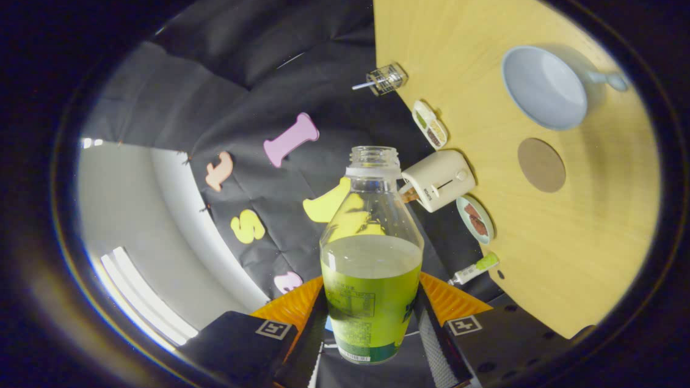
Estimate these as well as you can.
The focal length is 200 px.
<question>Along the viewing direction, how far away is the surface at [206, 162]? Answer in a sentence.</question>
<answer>Its depth is about 98.5 cm.</answer>
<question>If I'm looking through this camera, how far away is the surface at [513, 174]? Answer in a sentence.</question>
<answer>The camera is 31.9 cm from the surface at [513, 174].</answer>
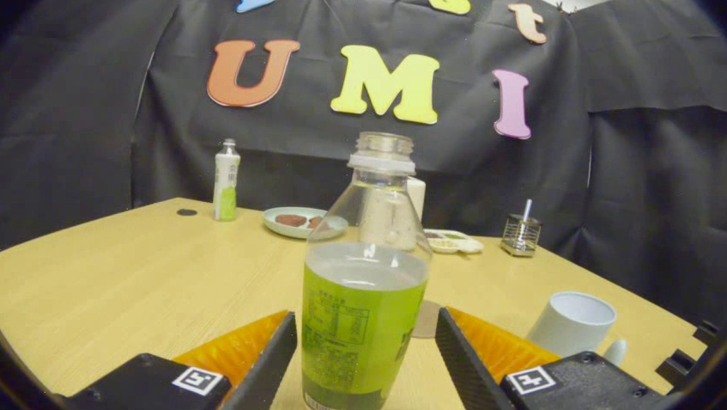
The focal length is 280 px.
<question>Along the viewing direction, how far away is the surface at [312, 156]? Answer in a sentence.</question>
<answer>Its depth is about 79.4 cm.</answer>
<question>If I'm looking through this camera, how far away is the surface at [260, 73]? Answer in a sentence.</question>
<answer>The camera is 75.9 cm from the surface at [260, 73].</answer>
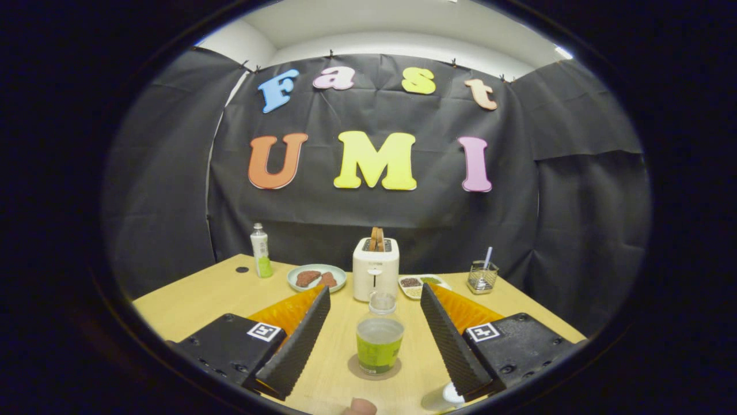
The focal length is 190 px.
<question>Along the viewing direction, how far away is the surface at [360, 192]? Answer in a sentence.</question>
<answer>Its depth is about 74.0 cm.</answer>
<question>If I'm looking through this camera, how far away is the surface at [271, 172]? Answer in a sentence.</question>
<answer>The camera is 72.6 cm from the surface at [271, 172].</answer>
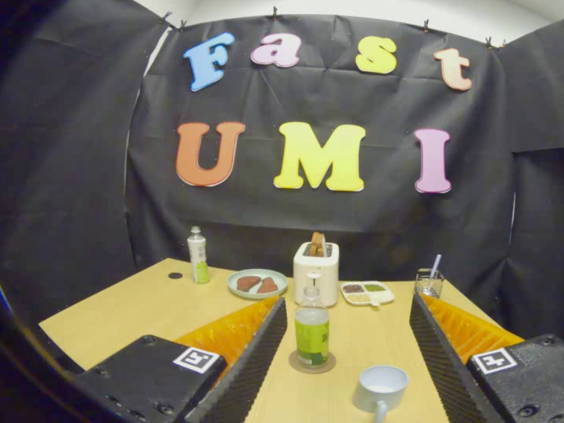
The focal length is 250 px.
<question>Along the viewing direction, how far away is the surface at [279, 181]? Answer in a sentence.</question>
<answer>Its depth is about 95.9 cm.</answer>
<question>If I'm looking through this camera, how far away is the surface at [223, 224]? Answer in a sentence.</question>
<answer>The camera is 98.3 cm from the surface at [223, 224].</answer>
